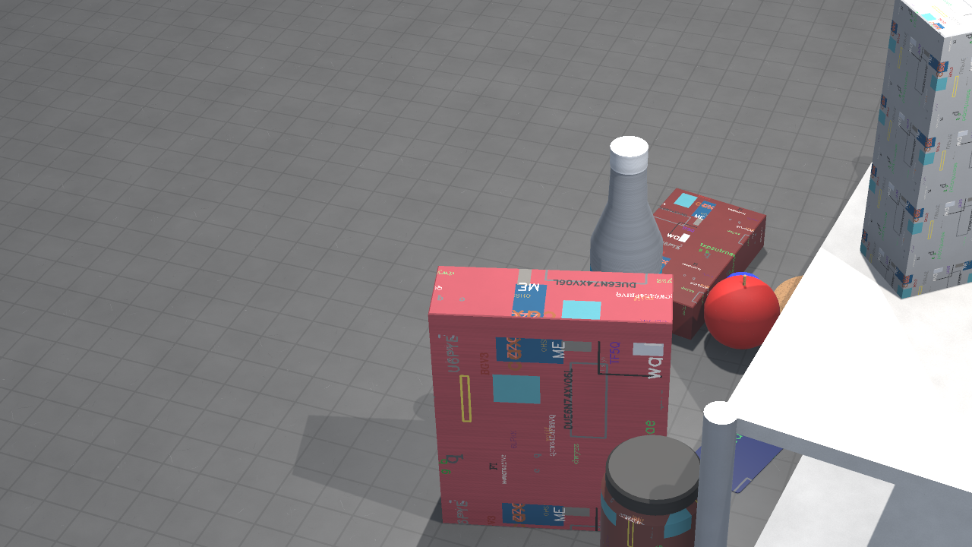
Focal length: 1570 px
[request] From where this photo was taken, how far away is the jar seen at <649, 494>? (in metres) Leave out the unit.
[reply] 1.049
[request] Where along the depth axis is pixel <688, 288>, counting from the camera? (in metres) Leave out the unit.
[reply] 1.408
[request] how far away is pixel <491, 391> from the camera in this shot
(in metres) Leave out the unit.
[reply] 1.152
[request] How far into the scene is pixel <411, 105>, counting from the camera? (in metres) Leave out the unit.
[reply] 1.743
